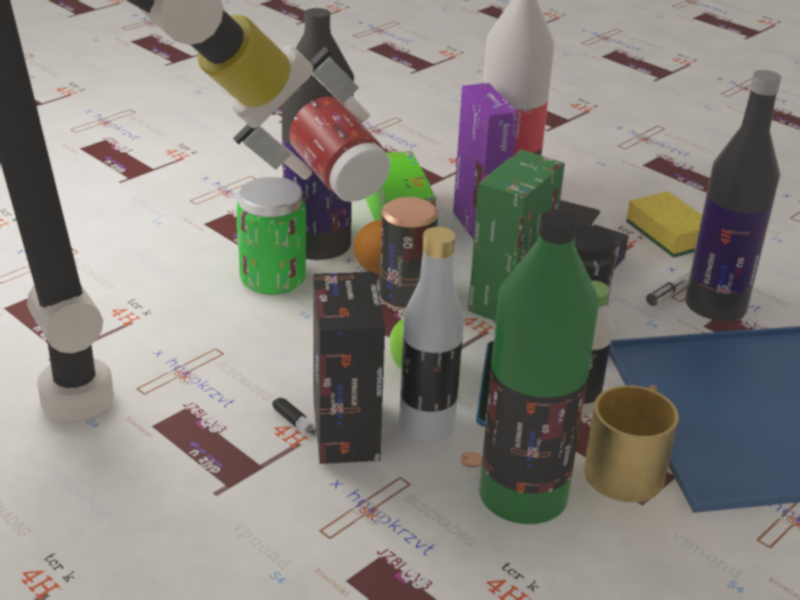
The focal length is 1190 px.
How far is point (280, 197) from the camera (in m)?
1.396
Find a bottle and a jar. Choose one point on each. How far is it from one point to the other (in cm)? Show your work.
Bottle: pixel (538, 377), depth ≈ 104.1 cm
Jar: pixel (271, 235), depth ≈ 139.5 cm
Gap in the image plane ≈ 30.7 cm
Depth gap = 139.5 − 104.1 = 35.4 cm
Distance = √(gap in the image plane² + depth gap²) = √(30.7² + 35.4²) = 46.9 cm
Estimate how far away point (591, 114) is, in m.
1.913
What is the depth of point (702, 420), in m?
1.275
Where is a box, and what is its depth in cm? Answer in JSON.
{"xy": [480, 145], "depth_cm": 149.8}
